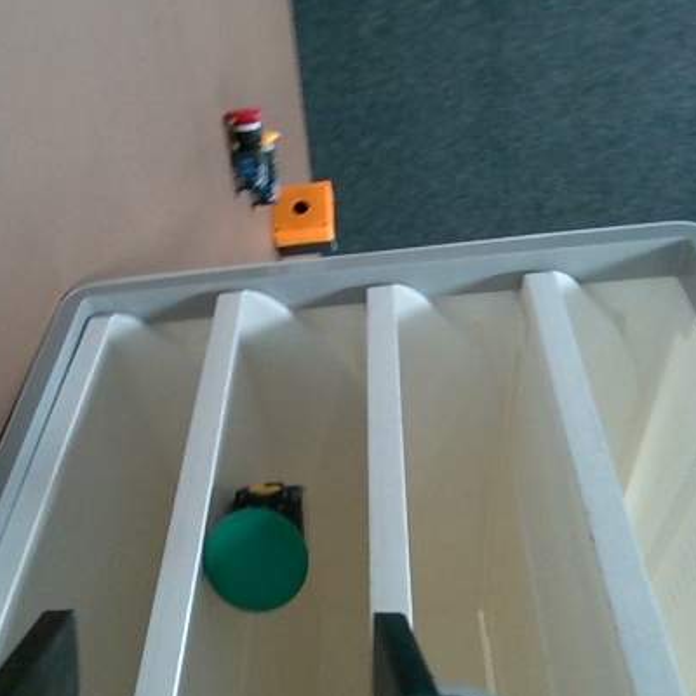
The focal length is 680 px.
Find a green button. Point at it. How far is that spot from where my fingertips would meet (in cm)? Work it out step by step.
Where the fingertips would meet: pixel (224, 662), depth ~ 16.4 cm
Green button: pixel (256, 561), depth ~ 24.5 cm
Ahead = object depth - fingertip depth = 24.5 - 16.4 = 8.1 cm
Right of the fingertips ~ 0.7 cm
Down from the fingertips ~ -0.7 cm
Straight-line distance = sqrt(ahead**2 + right**2 + down**2) = sqrt(8.1**2 + 0.7**2 + (-0.7)**2) = 8.2 cm
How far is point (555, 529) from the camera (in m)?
0.253
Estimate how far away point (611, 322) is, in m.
0.303
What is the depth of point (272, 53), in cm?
97.4
